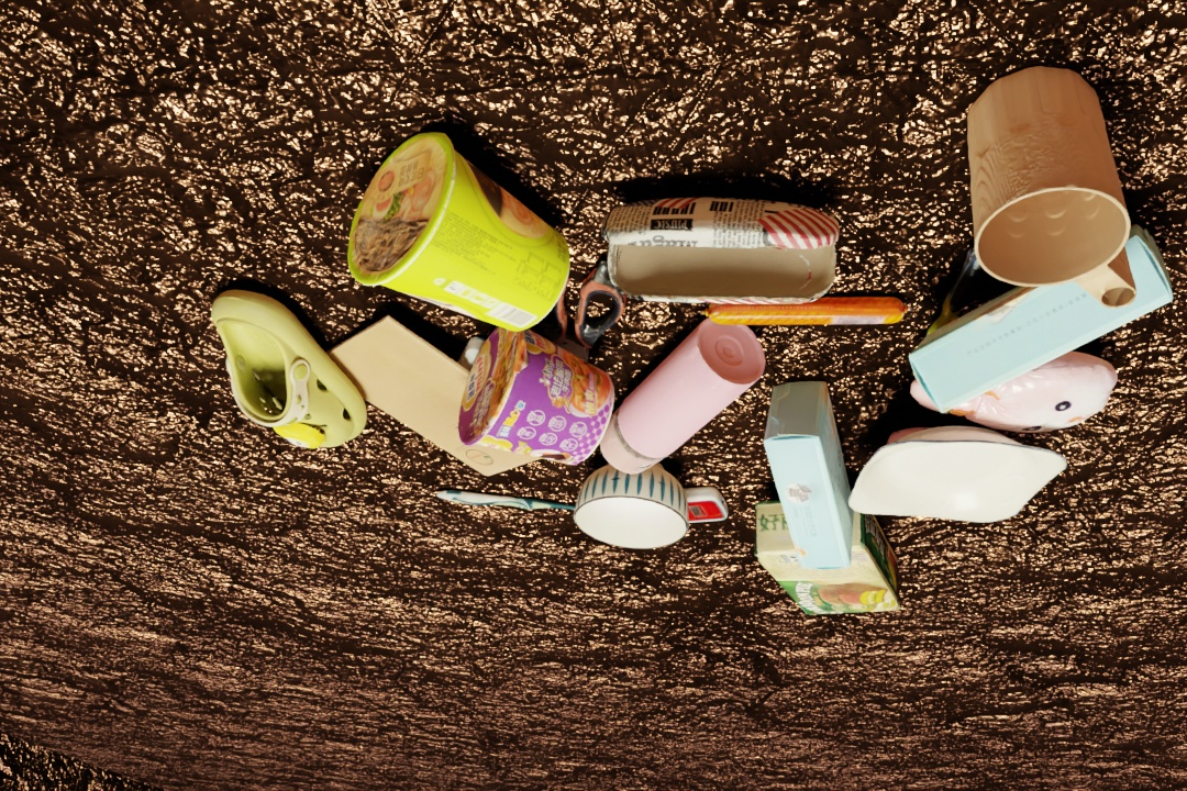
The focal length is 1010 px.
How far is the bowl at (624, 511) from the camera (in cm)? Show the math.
Edges: (573, 509), (687, 509)
True size ~ 11.6 cm
Apparent size = 687 - 573 = 114 px
Distance from the camera = focal length * true size / apparent size = 1010 * 11.6 / 114 = 102.8 cm
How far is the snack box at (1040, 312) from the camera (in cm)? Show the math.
Edges: (915, 382), (1162, 260)
True size ~ 19.3 cm
Apparent size = sqrt((1162 - 915)**2 + (382 - 260)**2) = 275 px
Distance from the camera = focal length * true size / apparent size = 1010 * 19.3 / 275 = 70.9 cm
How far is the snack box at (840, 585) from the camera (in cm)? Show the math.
Edges: (757, 557), (895, 557)
True size ~ 15.1 cm
Apparent size = 895 - 757 = 138 px
Distance from the camera = focal length * true size / apparent size = 1010 * 15.1 / 138 = 110.5 cm
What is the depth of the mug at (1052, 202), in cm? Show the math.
Edges: (1043, 67), (1053, 284)
True size ~ 13.2 cm
Apparent size = sqrt((1053 - 1043)**2 + (284 - 67)**2) = 217 px
Distance from the camera = focal length * true size / apparent size = 1010 * 13.2 / 217 = 61.4 cm
